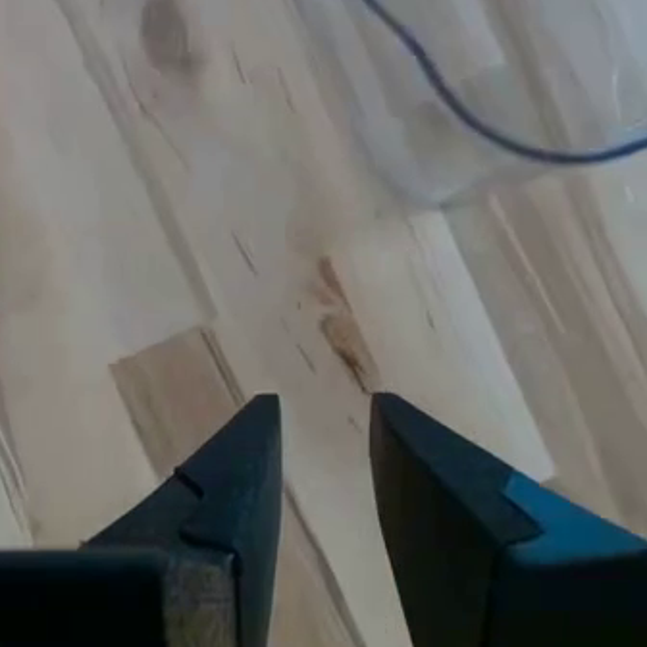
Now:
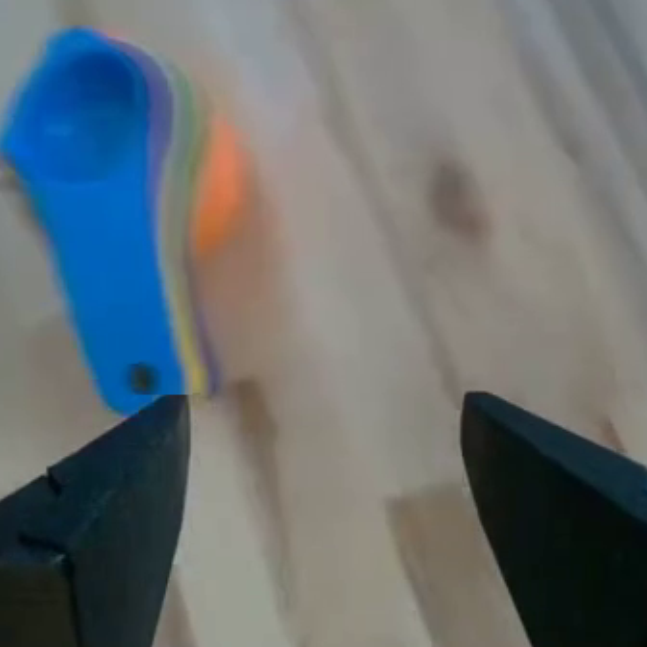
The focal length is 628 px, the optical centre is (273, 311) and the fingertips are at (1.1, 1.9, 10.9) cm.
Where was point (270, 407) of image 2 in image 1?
out of view
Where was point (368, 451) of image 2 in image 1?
[90, 314]
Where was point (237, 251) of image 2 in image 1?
out of view
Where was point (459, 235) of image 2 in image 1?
[174, 76]
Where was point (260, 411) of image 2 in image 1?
out of view
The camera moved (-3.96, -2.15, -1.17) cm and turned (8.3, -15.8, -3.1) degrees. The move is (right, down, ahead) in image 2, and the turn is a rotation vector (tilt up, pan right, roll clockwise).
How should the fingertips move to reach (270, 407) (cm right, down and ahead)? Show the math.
Match in image 1: out of view, so can't triangulate
Depth ≈ 25.3 cm
Right of the camera = (x - centre x) · depth / focal length = (270 - 273) · 25.3 / 628 = -0.1 cm
Down from the camera = (y - centre y) · depth / focal length = (407 - 311) · 25.3 / 628 = 3.9 cm
From the fingertips = (right, down, depth) - fingertips = (-0.1, 3.9, 25.3) - (1.1, 1.9, 10.9) = (-1.2, 2.0, 14.4) cm
Is that point where the fingertips would close? no
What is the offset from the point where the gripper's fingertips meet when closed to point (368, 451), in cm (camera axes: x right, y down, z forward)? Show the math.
Match in image 1: (90, 314)
Lens distortion: small
Corrected for the turn = (90, 314) rotated by (-8.3, 15.8, 3.1) degrees = (265, 399)
Shift in x = 265 - 368 = -103 px
Pixels from centre = 265 - 273 = -8 px
Depth = (focal length · move right - pixels from centre · move ahead) / shift = (628 · (-3.96) - (-8) · (-1.17)) / (-103) = (-2486.88 - 9.36) / (-103) = -2496.24 / (-103) = 24.2 cm
Right of the camera = (x - centre x) · depth / focal length = (368 - 273) · 24.2 / 628 = 3.7 cm
Down from the camera = (y - centre y) · depth / focal length = (451 - 311) · 24.2 / 628 = 5.4 cm
From the fingertips = (right, down, depth) - fingertips = (3.7, 5.4, 24.2) - (1.1, 1.9, 10.9) = (2.6, 3.5, 13.3) cm
Is that point where the fingertips would close? no
